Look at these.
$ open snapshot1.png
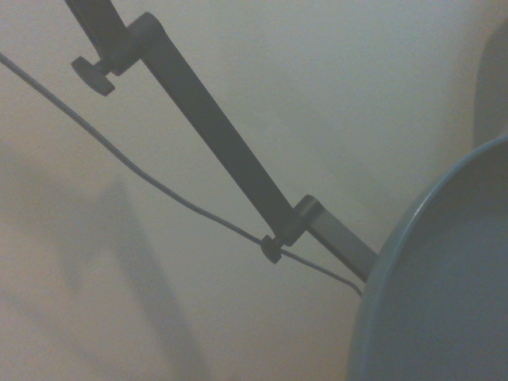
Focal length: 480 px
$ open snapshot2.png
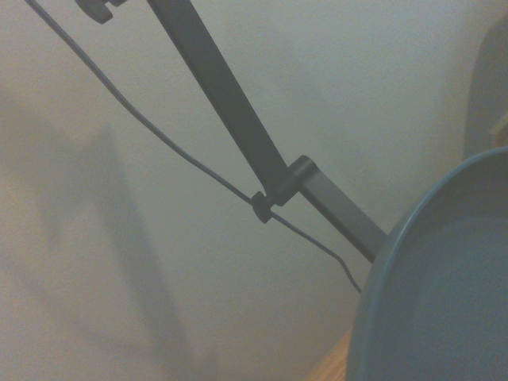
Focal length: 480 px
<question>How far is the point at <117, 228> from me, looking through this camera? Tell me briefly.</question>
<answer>Maybe 533 millimetres.</answer>
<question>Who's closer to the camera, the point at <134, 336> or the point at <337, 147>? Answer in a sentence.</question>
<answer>It looks like the point at <134, 336> is nearer.</answer>
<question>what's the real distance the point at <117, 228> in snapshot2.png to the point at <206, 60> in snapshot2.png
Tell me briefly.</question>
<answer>Close to 228 millimetres.</answer>
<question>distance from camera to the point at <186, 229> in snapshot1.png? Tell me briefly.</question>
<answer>577 millimetres.</answer>
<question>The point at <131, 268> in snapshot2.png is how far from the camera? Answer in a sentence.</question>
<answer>I'd estimate 560 millimetres.</answer>
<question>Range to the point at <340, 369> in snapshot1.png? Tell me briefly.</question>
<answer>Depth: 843 millimetres.</answer>
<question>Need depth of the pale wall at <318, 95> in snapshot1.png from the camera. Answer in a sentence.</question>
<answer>The depth is 654 millimetres.</answer>
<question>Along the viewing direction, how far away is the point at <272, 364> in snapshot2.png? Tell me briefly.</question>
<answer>768 millimetres or so.</answer>
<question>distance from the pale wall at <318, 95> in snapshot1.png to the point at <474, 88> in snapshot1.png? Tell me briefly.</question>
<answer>Roughly 385 millimetres in a straight line.</answer>
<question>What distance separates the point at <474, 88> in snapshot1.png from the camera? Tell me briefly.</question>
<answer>Depth: 876 millimetres.</answer>
